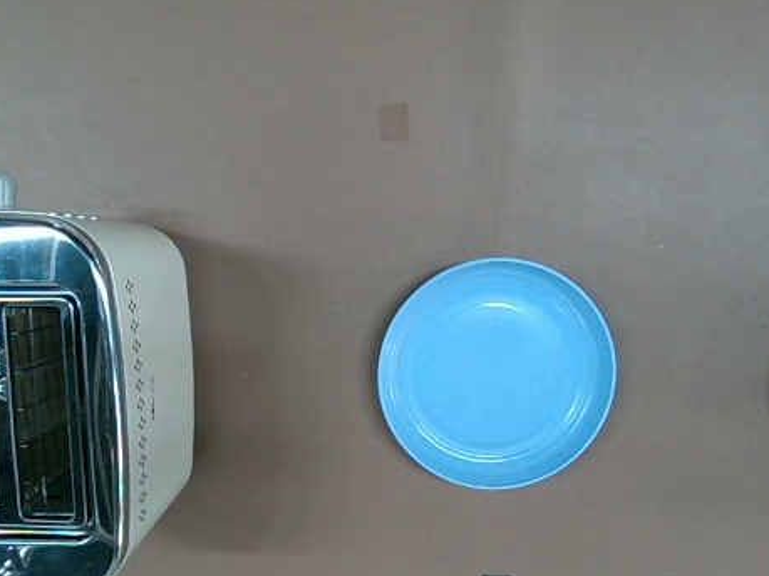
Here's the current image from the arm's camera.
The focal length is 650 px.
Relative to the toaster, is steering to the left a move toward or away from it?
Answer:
toward
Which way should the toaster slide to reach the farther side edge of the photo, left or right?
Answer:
right
